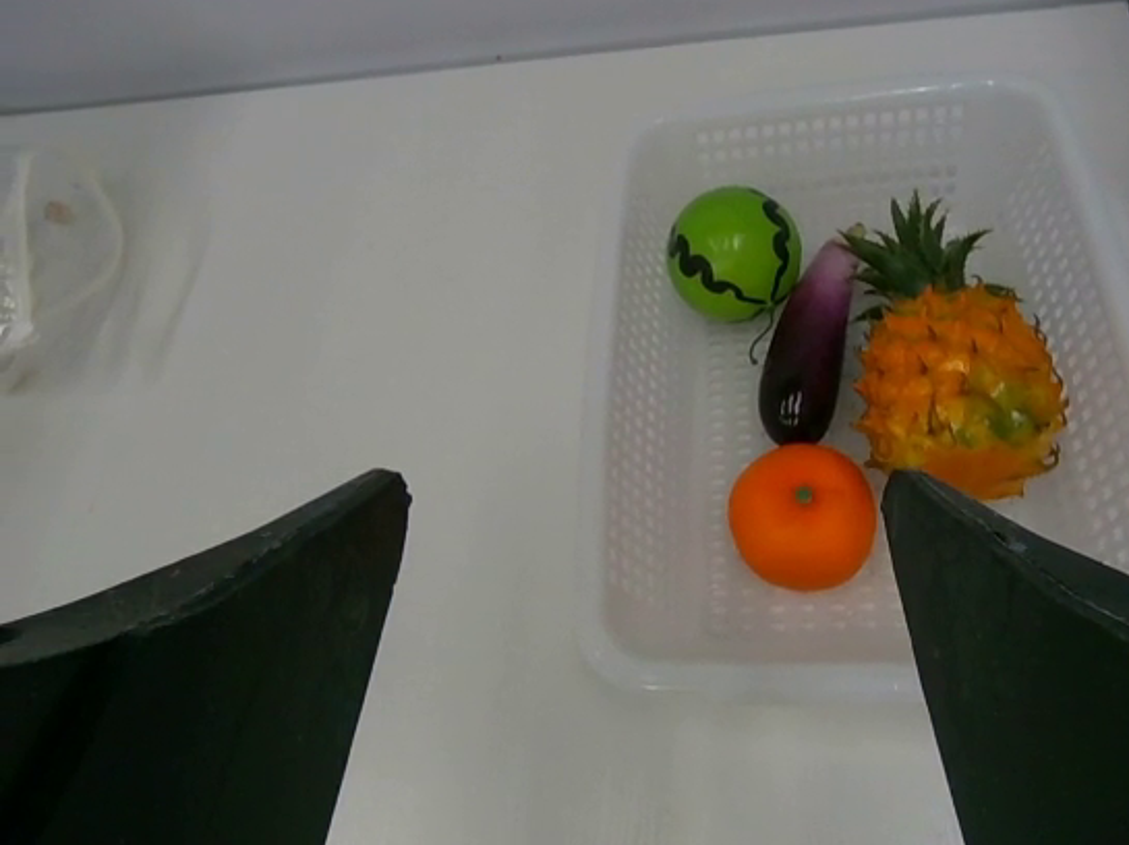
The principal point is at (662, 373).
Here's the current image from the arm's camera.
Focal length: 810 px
Using the camera axes x right, y down, z forward, what are the x, y, z coordinates of the green ball in centimeters?
[4.1, -7.6, 46.9]
quick one: x, y, z of the purple eggplant from the camera in centimeters? axes x right, y down, z forward.
[7.9, -0.4, 45.6]
Estimate the camera-relative 3D coordinates of the orange pineapple. Units: centimeters. Axes: x right, y down, z forward.
[13.7, 0.6, 37.4]
